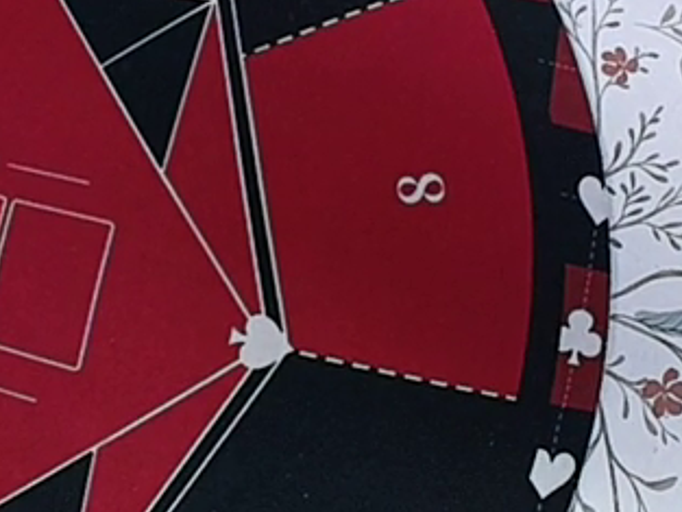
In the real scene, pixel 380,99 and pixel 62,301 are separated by 4.5 in, point to point.
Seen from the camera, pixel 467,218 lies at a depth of 8.5 in.
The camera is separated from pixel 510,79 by 8.7 in.
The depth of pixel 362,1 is 8.8 in.
